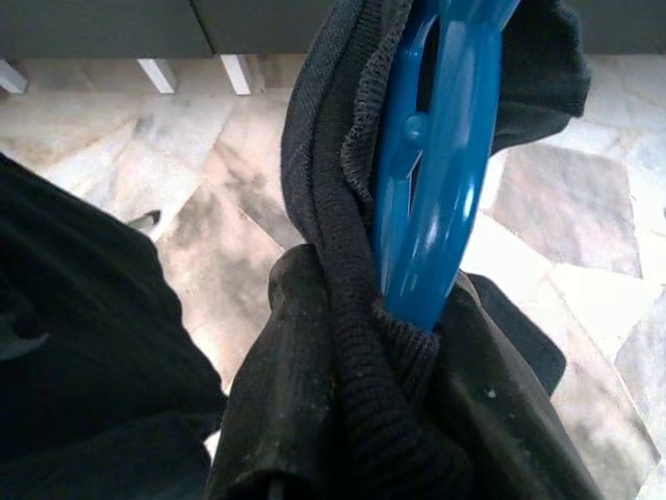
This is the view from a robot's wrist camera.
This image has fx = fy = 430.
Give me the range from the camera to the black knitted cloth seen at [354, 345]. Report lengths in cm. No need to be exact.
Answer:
That's 6 cm.
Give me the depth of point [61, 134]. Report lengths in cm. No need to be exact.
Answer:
Approximately 103 cm.
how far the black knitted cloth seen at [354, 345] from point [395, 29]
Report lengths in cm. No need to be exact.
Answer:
My estimate is 6 cm.
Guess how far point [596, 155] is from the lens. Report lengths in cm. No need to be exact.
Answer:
Roughly 90 cm from the viewpoint.
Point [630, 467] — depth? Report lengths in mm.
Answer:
It's about 701 mm away.
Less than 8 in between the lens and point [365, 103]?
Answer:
Yes.
